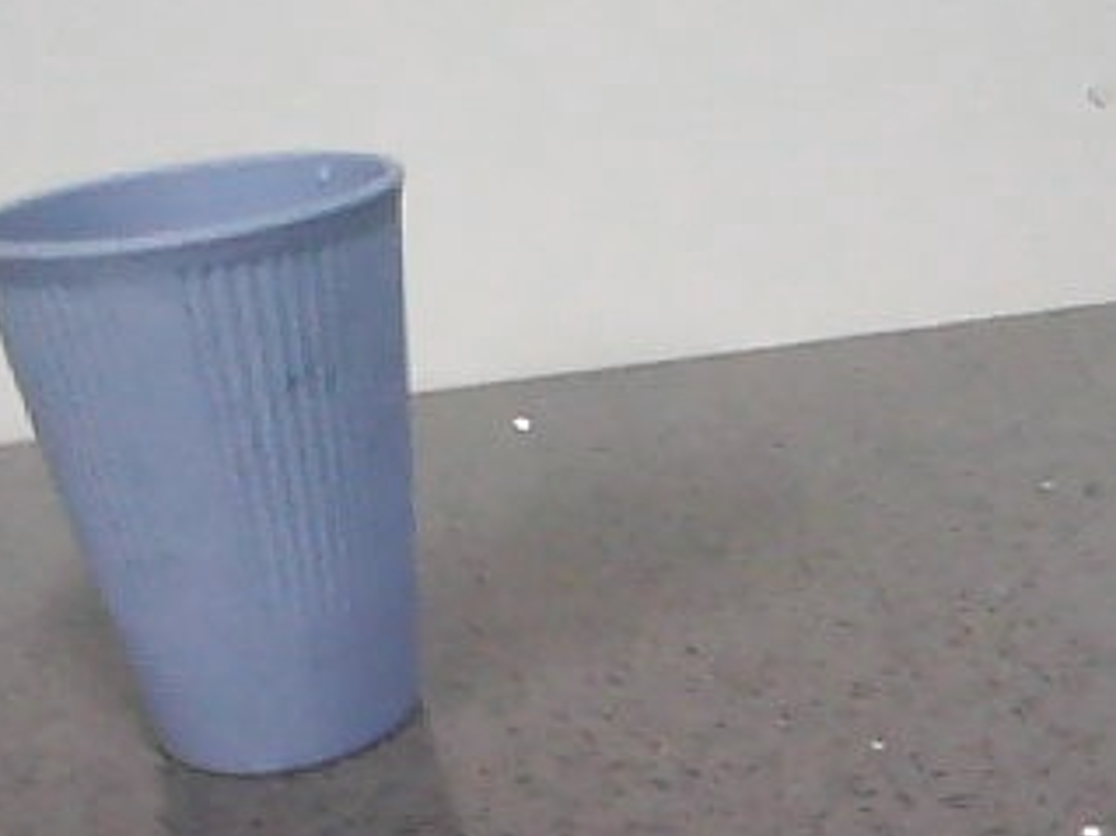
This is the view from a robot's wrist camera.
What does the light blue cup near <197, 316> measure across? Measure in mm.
67 millimetres
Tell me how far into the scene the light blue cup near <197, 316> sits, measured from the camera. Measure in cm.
29 centimetres
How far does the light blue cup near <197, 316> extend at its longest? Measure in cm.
13 centimetres
